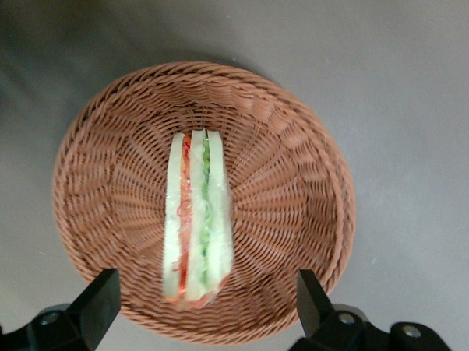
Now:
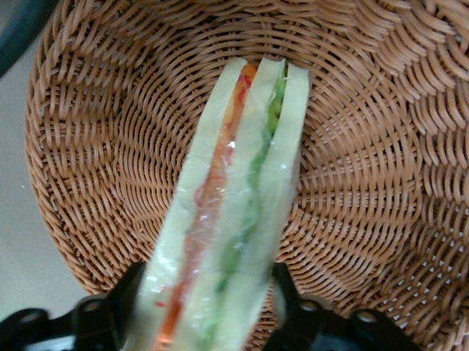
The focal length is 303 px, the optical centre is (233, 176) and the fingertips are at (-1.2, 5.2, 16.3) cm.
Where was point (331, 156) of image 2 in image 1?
[246, 174]
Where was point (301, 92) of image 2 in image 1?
[217, 144]
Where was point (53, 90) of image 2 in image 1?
[70, 177]
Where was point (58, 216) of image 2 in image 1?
[85, 260]
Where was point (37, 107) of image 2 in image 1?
[62, 191]
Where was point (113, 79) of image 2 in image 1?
[104, 161]
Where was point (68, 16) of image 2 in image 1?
[76, 134]
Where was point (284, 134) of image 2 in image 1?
[214, 168]
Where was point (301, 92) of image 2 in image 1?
[218, 144]
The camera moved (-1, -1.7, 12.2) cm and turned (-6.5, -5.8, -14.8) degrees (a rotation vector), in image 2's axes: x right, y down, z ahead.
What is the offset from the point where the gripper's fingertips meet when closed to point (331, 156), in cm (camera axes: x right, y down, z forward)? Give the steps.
Match in image 1: (246, 174)
Lens distortion: small
Corrected for the turn = (246, 174) rotated by (6.5, 5.8, 14.8) degrees = (281, 147)
Shift in x = 281 - 331 = -50 px
Pixels from centre = 281 - 233 = 48 px
Depth = (focal length × move right - pixels from centre × move ahead) / shift = (303 × (-1) - 48 × 12.2) / (-50) = (-303 - 585.6) / (-50) = -888.6 / (-50) = 17.8 cm
Right of the camera = (x - centre x) × depth / focal length = (331 - 233) × 17.8 / 303 = 5.8 cm
Down from the camera = (y - centre y) × depth / focal length = (156 - 176) × 17.8 / 303 = -1.2 cm
Offset = (right, down, depth) - fingertips = (5.8, -1.2, 17.8) - (-1.2, 5.2, 16.3) = (7.0, -6.4, 1.5) cm
Would closing now pinch that exact spot? no
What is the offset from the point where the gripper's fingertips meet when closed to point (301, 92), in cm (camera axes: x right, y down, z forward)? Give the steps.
Match in image 1: (217, 144)
Lens distortion: small
Corrected for the turn = (217, 144) rotated by (6.5, 5.8, 14.8) degrees = (261, 110)
Shift in x = 261 - 301 = -40 px
Pixels from centre = 261 - 233 = 28 px
Depth = (focal length × move right - pixels from centre × move ahead) / shift = (303 × (-1) - 28 × 12.2) / (-40) = (-303 - 341.6) / (-40) = -644.6 / (-40) = 16.1 cm
Right of the camera = (x - centre x) × depth / focal length = (301 - 233) × 16.1 / 303 = 3.6 cm
Down from the camera = (y - centre y) × depth / focal length = (92 - 176) × 16.1 / 303 = -4.5 cm
Offset = (right, down, depth) - fingertips = (3.6, -4.5, 16.1) - (-1.2, 5.2, 16.3) = (4.8, -9.7, -0.2) cm
Would closing now pinch that exact spot? no
